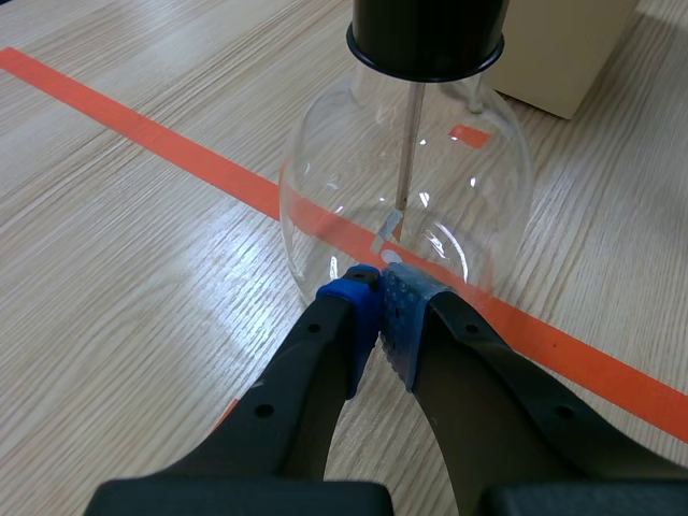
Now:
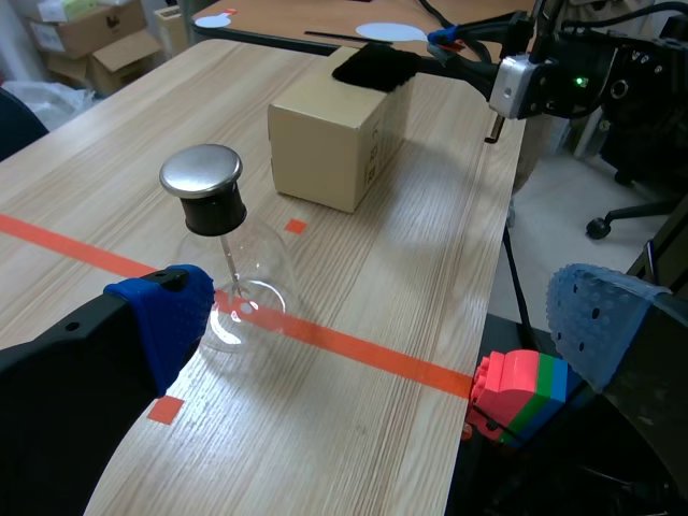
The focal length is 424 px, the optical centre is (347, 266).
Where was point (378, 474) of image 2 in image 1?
out of view
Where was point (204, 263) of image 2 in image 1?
[371, 156]
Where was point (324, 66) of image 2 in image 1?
out of view
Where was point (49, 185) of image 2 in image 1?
[100, 24]
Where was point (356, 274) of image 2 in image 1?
[586, 227]
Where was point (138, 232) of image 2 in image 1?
[218, 106]
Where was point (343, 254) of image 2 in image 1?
[559, 187]
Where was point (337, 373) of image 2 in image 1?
hidden
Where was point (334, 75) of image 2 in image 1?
out of view
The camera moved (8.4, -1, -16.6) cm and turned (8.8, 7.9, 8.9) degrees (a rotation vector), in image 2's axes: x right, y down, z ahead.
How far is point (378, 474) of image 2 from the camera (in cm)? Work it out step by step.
Same point in image 1: out of view, so can't triangulate
Estimated depth ≈ 28.4 cm
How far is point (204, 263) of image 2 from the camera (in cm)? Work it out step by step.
Same point in image 1: (371, 156)
Lens distortion: small
Without the rotation = (371, 156) rotated by (-8.8, -7.9, -8.9) degrees = (301, 225)
Shift in x = 301 − 204 = 97 px
Pixels from centre = 301 − 347 = -46 px
Depth = (focal length × move right − pixels from centre × move ahead) ÷ shift = (424 × 8.4 − (-46) × (-16.6)) ÷ 97 = (3561.6 − 763.6) ÷ 97 = 2798 ÷ 97 = 28.8 cm
